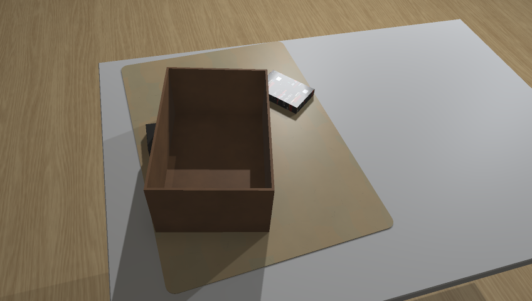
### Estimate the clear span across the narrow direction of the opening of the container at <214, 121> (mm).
191

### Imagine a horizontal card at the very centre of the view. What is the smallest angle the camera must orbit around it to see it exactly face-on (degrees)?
41

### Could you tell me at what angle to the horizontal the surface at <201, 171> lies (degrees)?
0

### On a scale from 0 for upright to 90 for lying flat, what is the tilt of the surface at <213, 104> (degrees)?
0

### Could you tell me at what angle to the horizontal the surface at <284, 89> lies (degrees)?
0

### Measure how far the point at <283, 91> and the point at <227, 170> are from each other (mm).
255

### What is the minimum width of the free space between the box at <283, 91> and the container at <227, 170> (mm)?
46

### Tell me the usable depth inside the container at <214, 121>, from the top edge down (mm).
125

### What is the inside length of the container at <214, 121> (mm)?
287

